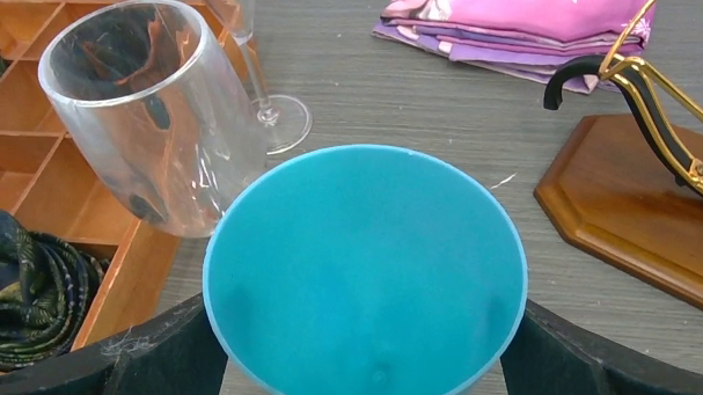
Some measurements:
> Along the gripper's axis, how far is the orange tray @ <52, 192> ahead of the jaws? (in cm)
14.7
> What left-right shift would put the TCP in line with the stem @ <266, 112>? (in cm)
8.8 to the left
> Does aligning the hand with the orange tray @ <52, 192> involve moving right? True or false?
False
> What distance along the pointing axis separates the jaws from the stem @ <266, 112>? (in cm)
25.2
